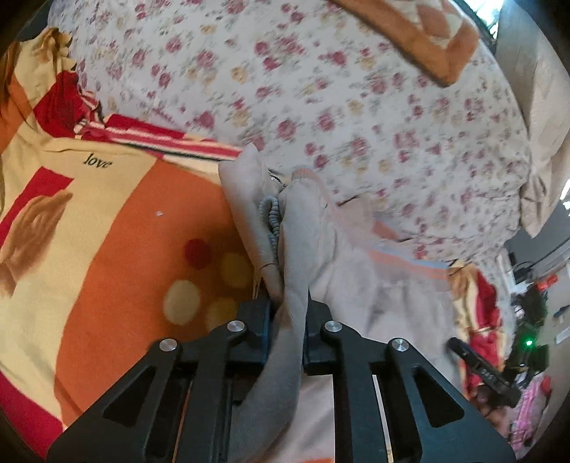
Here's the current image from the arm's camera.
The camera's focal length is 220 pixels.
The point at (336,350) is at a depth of 7.0 cm.
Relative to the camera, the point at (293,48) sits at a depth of 23.2 cm.
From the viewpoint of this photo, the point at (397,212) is 36.1 cm away.
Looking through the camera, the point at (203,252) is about 20.1 cm away.
